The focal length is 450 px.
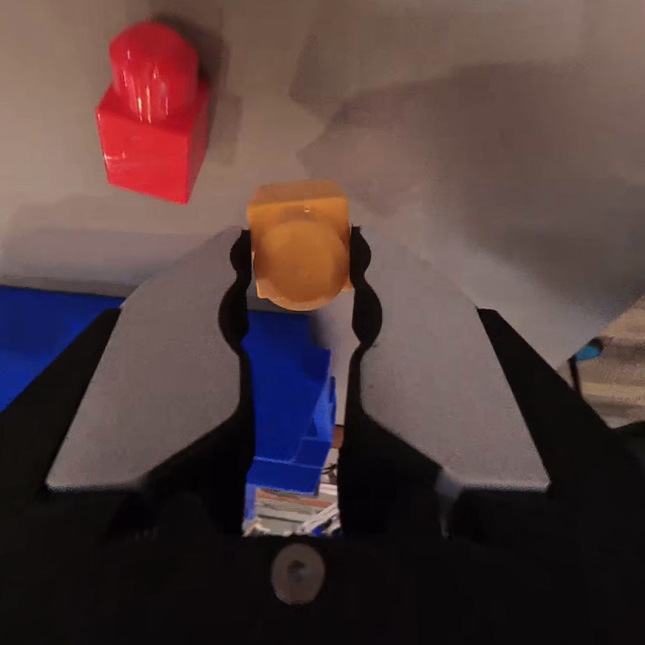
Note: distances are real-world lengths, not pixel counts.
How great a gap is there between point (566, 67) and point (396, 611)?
156mm

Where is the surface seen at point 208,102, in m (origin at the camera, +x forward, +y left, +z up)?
(0.161, 0.045, 0.087)

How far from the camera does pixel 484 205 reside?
199 millimetres

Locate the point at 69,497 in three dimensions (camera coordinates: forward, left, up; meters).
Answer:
(0.063, 0.035, -0.023)

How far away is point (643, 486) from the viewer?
6.7 centimetres

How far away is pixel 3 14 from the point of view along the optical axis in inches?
5.34

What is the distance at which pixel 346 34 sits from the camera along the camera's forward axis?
13.1 cm

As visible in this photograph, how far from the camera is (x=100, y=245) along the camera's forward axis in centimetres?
27.1

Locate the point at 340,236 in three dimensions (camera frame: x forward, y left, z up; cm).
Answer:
(13.2, -0.5, 2.7)

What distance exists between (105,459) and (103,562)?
0.017m

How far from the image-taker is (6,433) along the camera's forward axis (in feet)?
0.227

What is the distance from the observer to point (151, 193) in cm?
16.7

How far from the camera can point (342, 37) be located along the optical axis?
132 mm

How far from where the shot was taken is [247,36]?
0.443 feet
